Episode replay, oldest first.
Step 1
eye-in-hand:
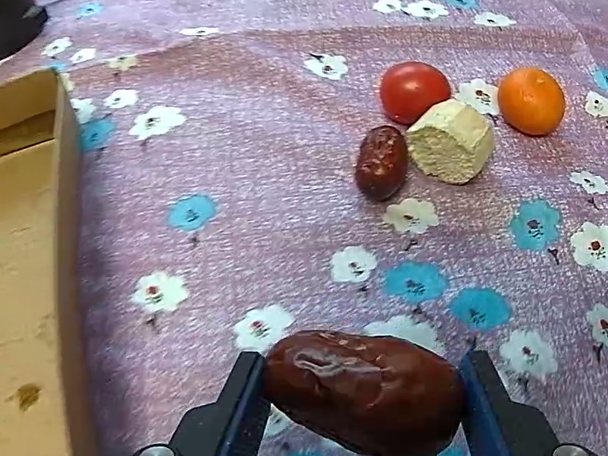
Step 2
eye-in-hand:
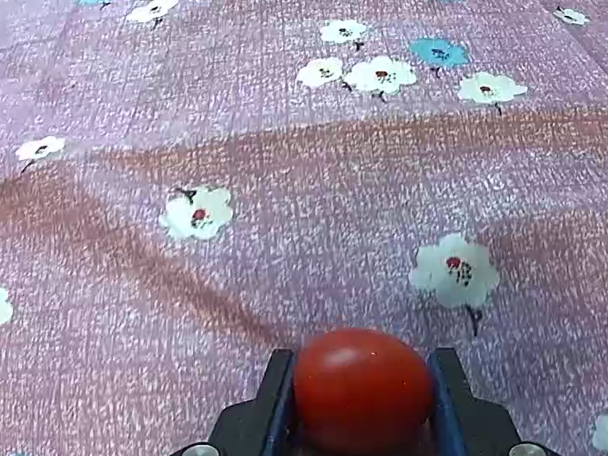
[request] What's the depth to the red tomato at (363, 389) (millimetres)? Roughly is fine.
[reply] 89
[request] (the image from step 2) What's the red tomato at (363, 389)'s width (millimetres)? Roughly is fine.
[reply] 27
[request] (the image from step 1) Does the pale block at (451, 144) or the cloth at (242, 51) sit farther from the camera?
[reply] cloth
